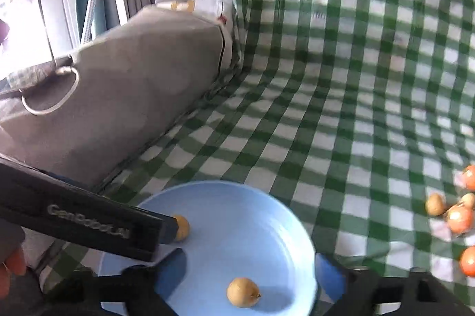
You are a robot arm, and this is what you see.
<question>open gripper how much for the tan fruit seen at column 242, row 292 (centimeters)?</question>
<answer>It's about 2.7 cm across.</answer>
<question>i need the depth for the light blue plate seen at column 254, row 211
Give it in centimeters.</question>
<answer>26.5 cm from the camera.</answer>
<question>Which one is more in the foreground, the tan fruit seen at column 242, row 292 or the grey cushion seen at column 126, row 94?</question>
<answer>The tan fruit sits closer.</answer>
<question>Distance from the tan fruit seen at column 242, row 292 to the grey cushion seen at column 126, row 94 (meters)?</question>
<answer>Straight line: 0.274 m.</answer>
